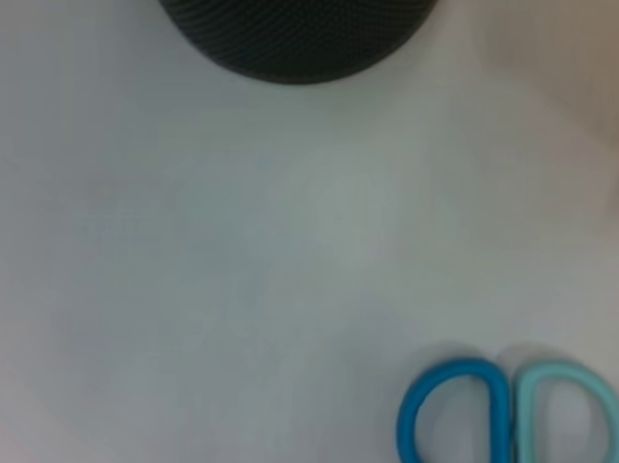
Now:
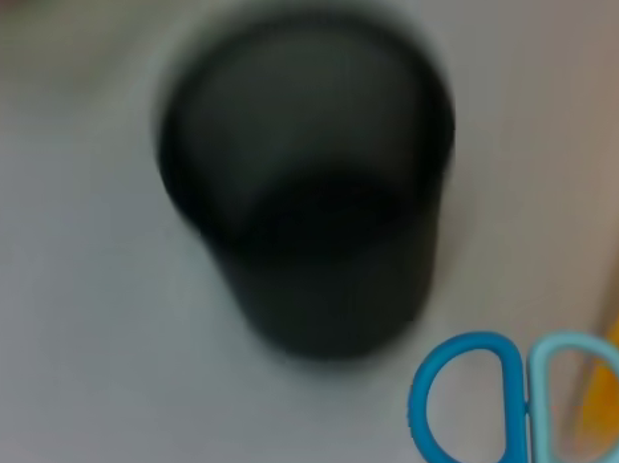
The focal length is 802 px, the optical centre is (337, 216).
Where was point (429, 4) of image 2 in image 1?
out of view
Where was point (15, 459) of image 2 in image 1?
out of view
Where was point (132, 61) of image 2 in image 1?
out of view
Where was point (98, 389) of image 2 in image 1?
out of view
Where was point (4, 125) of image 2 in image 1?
out of view
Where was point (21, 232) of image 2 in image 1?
out of view
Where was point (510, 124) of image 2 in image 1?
out of view
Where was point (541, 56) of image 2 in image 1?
out of view
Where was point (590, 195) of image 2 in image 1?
out of view
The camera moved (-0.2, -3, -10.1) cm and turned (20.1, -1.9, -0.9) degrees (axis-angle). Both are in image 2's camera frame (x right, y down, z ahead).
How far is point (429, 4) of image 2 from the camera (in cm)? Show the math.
Match in image 1: out of view, so can't triangulate
Estimated depth ≈ 38.2 cm
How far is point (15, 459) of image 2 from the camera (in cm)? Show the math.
Match in image 1: out of view, so can't triangulate
Estimated depth ≈ 30.9 cm
